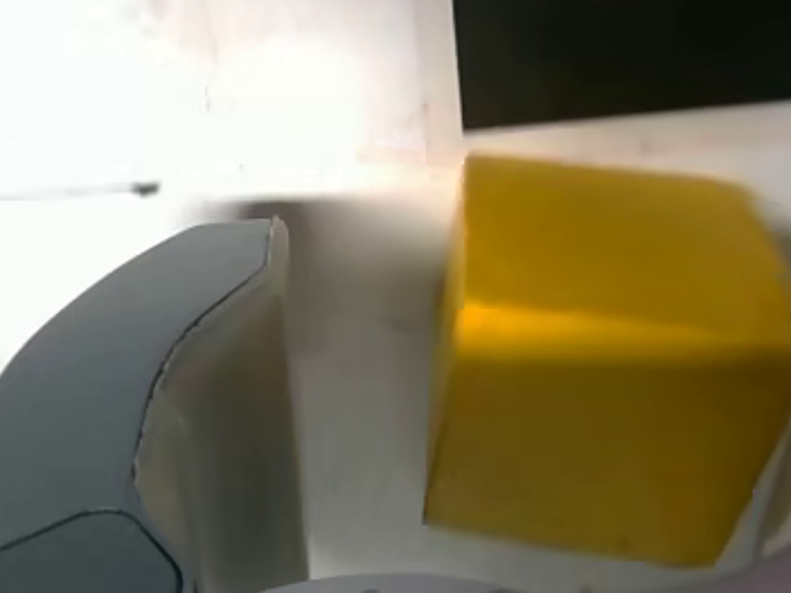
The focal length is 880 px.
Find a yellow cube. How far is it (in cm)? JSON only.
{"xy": [632, 337], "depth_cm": 10.0}
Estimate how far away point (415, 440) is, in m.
0.168
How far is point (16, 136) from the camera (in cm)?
14.5
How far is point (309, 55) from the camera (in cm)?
12.8
